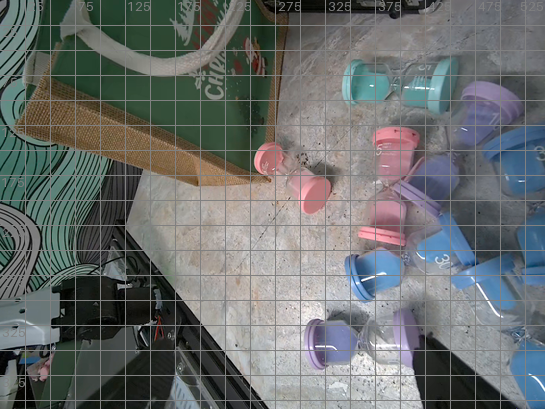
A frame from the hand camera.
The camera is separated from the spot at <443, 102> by 8.7 in.
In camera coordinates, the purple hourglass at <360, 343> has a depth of 9.2 in.
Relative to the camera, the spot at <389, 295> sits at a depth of 9.7 in.
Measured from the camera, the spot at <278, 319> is 12.7 in away.
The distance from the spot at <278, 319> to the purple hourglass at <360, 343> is 4.6 in.
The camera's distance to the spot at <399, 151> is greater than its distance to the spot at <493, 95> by 1.9 in.
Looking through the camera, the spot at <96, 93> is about 8.7 in away.
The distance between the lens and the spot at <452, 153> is 8.4 in.
